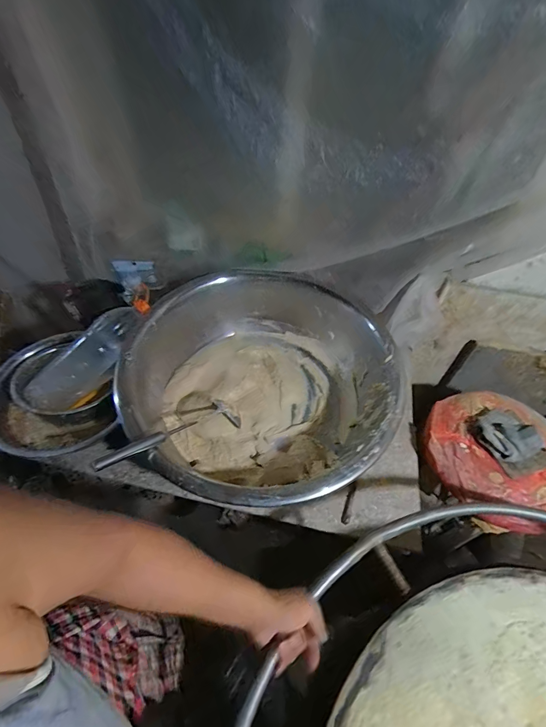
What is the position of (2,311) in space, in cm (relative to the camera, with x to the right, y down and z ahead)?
(-108.6, -20.9, 137.3)

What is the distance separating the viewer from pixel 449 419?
79.5 centimetres

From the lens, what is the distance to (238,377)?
0.890 metres

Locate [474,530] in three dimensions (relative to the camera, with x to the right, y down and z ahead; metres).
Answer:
(0.456, 0.378, 0.772)

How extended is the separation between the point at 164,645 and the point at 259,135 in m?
0.972

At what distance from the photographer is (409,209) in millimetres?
712

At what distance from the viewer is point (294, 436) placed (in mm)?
813

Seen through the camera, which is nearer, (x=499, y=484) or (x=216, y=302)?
(x=499, y=484)

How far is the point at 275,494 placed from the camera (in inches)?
22.27

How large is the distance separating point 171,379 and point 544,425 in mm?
890

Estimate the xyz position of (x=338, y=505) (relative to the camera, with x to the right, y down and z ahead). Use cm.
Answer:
(13.9, 30.1, 72.3)

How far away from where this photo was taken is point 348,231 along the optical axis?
78.2cm

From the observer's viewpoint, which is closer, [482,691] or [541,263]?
[482,691]

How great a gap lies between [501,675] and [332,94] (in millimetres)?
925

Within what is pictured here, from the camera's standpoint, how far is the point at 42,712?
0.179 metres

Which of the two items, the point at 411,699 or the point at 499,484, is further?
the point at 499,484

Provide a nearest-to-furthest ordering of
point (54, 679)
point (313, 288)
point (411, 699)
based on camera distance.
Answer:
point (54, 679), point (411, 699), point (313, 288)

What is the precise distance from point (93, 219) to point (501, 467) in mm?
1194

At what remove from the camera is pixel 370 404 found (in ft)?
2.553

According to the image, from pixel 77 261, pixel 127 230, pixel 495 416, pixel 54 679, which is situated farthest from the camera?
pixel 77 261

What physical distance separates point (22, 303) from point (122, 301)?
670 millimetres

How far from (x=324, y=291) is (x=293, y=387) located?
267 millimetres

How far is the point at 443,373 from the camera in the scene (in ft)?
3.377
